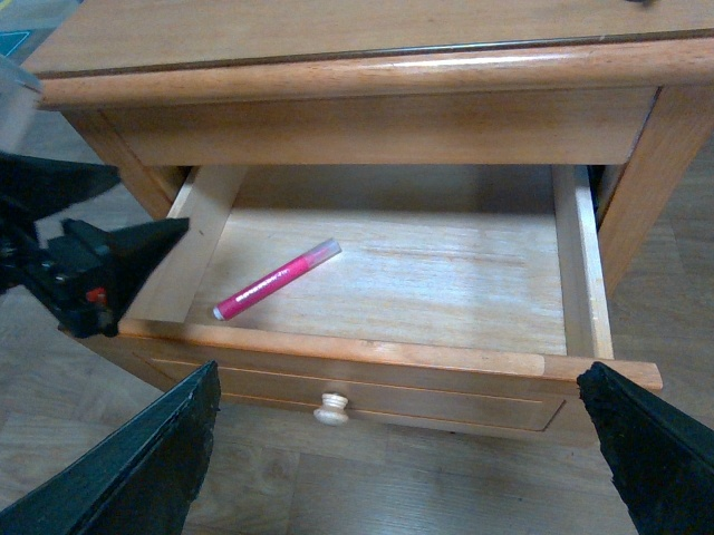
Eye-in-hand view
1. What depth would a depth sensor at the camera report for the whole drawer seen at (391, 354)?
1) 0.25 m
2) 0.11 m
1
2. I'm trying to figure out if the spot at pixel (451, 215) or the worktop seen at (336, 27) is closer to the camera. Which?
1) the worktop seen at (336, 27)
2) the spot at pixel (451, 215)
1
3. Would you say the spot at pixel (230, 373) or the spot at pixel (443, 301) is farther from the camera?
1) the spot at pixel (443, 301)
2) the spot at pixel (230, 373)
1
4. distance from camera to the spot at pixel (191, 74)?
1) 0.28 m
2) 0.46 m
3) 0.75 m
1
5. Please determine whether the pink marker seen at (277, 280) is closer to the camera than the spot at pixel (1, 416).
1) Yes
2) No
1
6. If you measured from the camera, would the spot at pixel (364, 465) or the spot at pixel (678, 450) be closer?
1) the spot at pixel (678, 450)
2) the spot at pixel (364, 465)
1
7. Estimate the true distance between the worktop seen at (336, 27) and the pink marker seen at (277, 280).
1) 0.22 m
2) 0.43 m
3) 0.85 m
1
